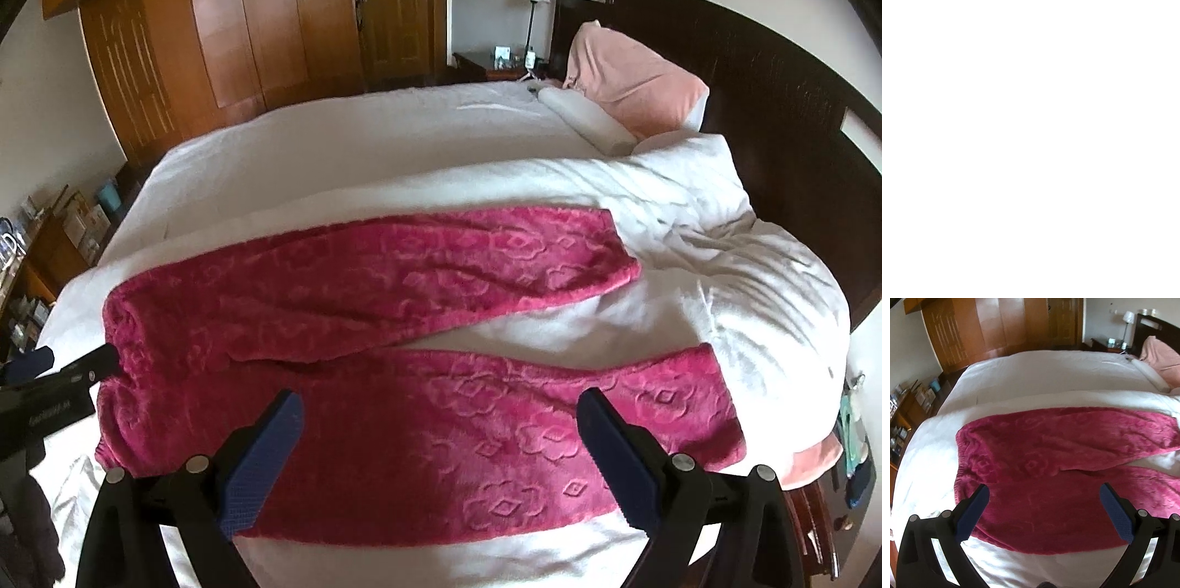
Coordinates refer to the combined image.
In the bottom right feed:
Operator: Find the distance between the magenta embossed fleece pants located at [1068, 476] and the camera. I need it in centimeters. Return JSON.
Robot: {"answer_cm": 33.5}
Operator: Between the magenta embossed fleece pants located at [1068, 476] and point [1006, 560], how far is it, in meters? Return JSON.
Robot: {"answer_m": 0.299}
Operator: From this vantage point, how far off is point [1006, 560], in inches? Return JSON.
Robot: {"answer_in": 10.7}
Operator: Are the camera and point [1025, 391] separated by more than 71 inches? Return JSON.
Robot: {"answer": false}
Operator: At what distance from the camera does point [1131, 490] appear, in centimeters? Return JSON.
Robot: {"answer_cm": 30.6}
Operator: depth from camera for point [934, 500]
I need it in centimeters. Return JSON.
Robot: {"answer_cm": 36.9}
